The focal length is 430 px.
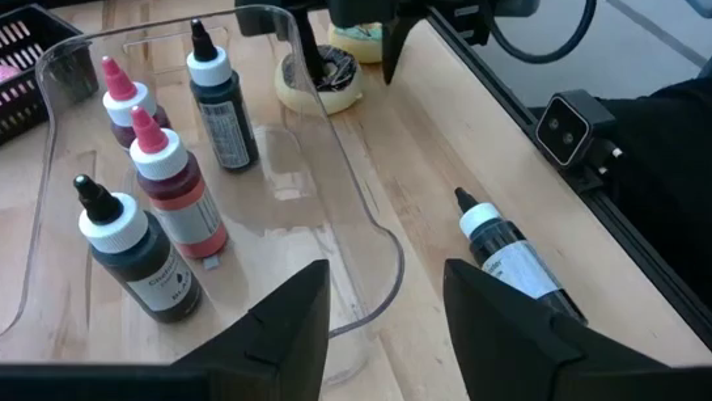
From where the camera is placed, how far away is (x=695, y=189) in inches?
13.62

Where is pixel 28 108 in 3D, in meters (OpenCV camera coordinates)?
(-0.289, -0.081, 0.367)

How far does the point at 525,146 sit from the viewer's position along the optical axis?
0.368m

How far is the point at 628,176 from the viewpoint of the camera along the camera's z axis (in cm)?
34.4

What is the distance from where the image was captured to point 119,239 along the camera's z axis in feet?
0.650

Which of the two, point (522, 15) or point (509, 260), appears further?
point (522, 15)

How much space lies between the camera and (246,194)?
33.5 centimetres

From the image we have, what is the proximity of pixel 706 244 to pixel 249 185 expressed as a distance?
345mm

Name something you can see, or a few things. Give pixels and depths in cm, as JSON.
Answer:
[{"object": "doughnut", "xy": [325, 85], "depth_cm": 37.8}]

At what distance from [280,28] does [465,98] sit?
18.4 centimetres

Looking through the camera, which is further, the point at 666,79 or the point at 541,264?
the point at 666,79

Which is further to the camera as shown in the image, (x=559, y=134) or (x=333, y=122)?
(x=333, y=122)

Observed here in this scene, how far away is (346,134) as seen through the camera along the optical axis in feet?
1.240

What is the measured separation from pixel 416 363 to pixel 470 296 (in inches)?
7.28

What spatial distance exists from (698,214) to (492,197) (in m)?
0.158

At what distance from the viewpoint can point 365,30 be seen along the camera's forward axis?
0.428m

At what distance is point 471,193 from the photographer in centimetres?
33.6

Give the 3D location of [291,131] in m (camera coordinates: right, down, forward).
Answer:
(-0.058, -0.062, 0.380)
